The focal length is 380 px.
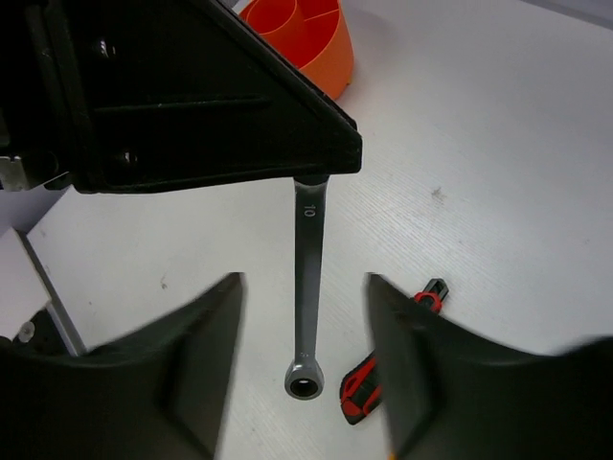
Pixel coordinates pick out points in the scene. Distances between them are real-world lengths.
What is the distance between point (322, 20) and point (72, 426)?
0.467 metres

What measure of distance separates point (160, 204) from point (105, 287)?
0.450 feet

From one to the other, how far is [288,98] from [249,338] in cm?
35.6

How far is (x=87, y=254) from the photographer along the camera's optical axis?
21.98 inches

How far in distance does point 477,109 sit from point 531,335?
24.6 cm

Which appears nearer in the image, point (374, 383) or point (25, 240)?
point (374, 383)

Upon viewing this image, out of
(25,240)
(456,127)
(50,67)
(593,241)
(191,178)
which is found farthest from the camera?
(25,240)

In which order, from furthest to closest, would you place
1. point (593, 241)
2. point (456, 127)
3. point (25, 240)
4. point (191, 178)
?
point (25, 240), point (456, 127), point (593, 241), point (191, 178)

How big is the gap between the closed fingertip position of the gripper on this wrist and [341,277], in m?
0.268

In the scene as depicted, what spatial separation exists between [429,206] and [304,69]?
0.201 meters

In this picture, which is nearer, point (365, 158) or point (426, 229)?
point (426, 229)

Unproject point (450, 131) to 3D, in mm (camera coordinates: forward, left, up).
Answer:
(424, -167, 109)

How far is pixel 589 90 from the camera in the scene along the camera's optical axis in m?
0.387

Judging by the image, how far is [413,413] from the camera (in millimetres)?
85

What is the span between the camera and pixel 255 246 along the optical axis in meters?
0.462

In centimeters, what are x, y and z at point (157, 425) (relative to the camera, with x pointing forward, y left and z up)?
(6.7, 2.6, -3.5)

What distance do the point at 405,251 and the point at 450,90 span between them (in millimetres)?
203

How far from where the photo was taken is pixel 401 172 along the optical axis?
1.406 feet

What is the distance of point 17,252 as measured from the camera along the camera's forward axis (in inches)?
23.91

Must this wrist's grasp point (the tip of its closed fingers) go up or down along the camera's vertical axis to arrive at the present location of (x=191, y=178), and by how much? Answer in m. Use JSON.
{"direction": "up", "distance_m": 0.036}

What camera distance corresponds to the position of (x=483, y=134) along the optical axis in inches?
16.15

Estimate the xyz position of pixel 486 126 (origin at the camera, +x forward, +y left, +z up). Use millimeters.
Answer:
(413, -201, 113)

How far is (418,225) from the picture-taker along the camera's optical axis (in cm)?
40.2

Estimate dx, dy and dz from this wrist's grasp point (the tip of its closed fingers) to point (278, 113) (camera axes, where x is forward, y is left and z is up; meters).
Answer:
(-0.034, 0.008, 0.056)

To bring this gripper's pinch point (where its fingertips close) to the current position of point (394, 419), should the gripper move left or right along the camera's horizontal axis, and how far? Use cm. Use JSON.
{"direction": "right", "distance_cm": 2.5}

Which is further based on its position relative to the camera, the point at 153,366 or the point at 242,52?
the point at 242,52

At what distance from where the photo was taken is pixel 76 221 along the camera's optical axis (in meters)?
0.590
